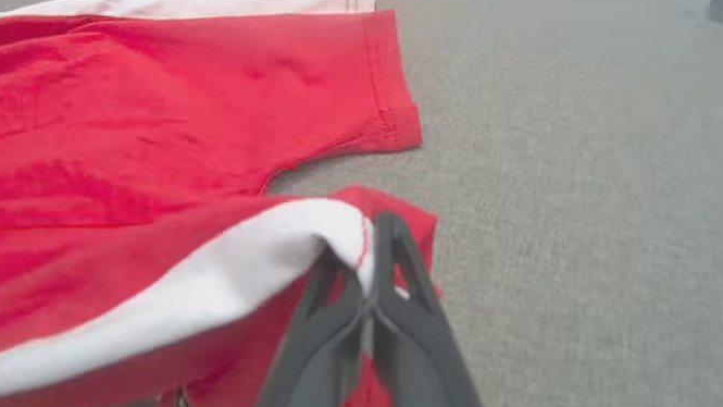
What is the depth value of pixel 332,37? 0.289 metres
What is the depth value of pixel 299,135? 0.249 metres
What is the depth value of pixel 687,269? 0.217 metres
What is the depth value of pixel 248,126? 0.254 metres
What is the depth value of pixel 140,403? 0.181 metres
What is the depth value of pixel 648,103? 0.287 metres
